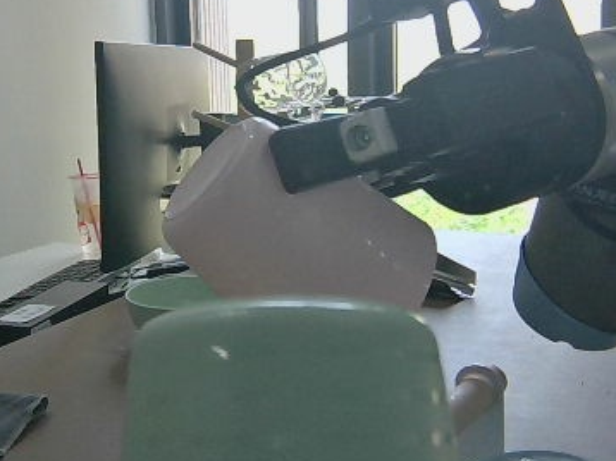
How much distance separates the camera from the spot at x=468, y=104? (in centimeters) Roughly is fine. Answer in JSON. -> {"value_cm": 29}
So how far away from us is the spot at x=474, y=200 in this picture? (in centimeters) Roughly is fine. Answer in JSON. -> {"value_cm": 36}
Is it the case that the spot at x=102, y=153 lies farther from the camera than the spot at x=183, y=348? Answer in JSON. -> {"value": true}
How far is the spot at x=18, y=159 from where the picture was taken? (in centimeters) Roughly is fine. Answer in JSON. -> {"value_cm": 252}
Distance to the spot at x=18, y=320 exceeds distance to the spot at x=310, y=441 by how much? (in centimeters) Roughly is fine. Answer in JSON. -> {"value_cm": 99}
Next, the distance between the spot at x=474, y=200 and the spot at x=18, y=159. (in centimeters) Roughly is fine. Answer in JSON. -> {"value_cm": 240}
